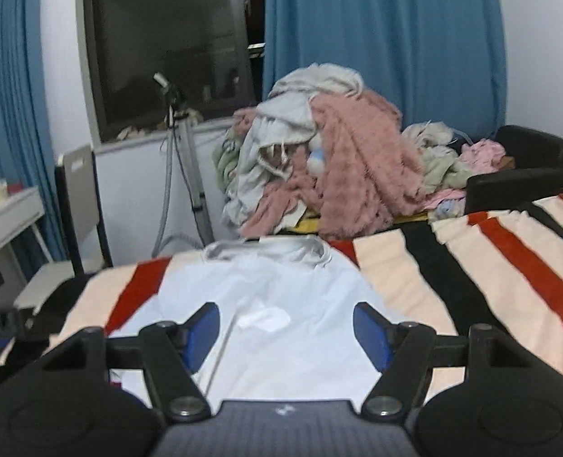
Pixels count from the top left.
Query: What's the distance to the spot at (282, 67) from the camera position in m?
Result: 1.52 m
Query: Of the spot at (438, 33) and the spot at (64, 185), which has the smaller depth?
Result: The spot at (64, 185)
Query: So how far away from us is the spot at (179, 35) in this picture in m?
Result: 1.58 m
Query: The spot at (45, 160) vs the spot at (284, 216): is the first one nearer the camera?
Result: No
